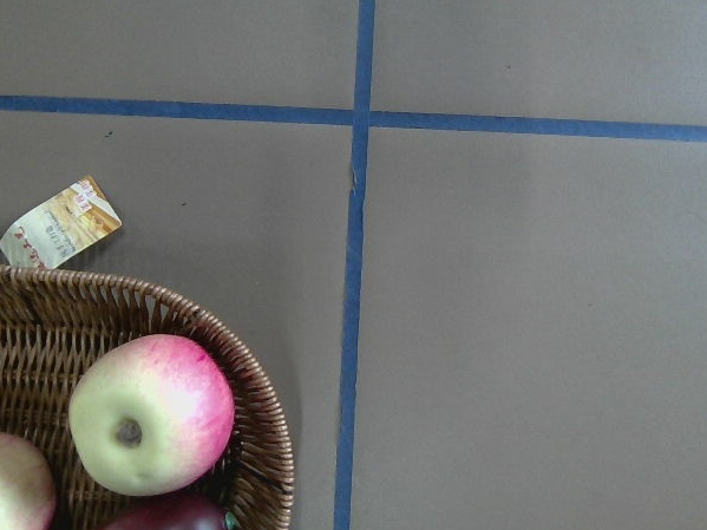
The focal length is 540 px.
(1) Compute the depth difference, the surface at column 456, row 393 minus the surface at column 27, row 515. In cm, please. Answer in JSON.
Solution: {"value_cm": 5.7}
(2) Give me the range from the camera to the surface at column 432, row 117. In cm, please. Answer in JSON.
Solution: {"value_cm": 34.8}
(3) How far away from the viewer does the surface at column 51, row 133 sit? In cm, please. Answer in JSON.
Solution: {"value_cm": 34.8}
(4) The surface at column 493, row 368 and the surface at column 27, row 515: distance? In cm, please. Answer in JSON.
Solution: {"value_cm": 27.7}
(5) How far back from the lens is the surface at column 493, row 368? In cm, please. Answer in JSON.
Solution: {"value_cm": 34.8}
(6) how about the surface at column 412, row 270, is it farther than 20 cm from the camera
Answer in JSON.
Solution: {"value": true}
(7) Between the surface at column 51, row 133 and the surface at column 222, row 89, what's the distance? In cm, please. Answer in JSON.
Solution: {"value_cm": 11.3}
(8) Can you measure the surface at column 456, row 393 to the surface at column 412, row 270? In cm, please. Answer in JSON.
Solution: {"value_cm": 8.4}
